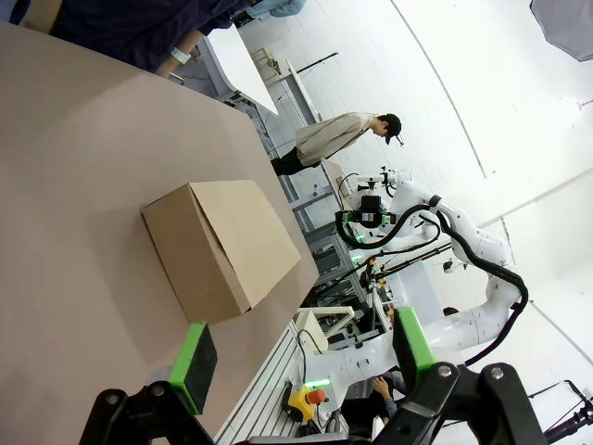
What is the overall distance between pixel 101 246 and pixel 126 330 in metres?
0.098

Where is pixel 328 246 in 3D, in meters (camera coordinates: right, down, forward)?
(0.266, 0.160, 2.929)

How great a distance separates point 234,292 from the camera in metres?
0.412

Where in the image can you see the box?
(223, 245)

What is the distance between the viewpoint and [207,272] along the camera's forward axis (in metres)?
0.413

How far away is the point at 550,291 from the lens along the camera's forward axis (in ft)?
11.160

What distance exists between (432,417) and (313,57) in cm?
438.7

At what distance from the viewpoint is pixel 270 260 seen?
53.2 cm

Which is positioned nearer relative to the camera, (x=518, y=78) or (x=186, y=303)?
(x=186, y=303)

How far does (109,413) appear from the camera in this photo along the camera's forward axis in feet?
0.255

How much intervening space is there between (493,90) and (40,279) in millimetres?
4473

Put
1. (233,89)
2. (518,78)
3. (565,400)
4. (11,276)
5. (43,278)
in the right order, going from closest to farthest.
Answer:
1. (11,276)
2. (43,278)
3. (233,89)
4. (565,400)
5. (518,78)

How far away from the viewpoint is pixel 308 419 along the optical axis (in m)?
0.786

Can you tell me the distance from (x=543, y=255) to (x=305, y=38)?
4122mm

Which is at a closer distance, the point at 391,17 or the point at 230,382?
the point at 230,382

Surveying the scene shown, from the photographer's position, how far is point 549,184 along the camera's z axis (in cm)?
336.0

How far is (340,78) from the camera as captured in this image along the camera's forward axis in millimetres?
3841

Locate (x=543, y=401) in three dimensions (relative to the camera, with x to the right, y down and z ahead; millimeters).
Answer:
(2091, 1482, 2039)
